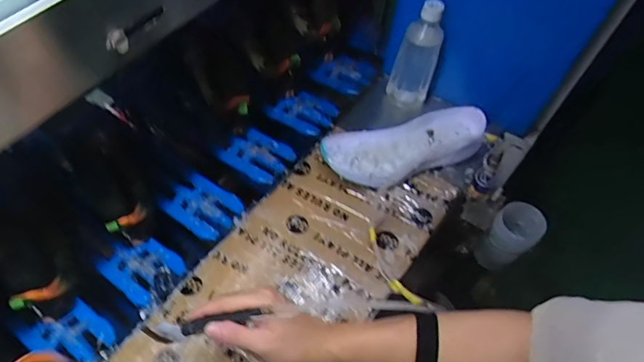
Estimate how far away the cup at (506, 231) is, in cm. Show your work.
Opposite edges: (533, 205), (489, 270)
Physical size ~ 13.7 cm
Apparent size = sqrt((533 - 489)**2 + (270 - 205)**2) = 78 px
Focal length ~ 430 px
Distance from the camera = focal length * physical size / apparent size = 430 * 13.7 / 78 = 75.5 cm
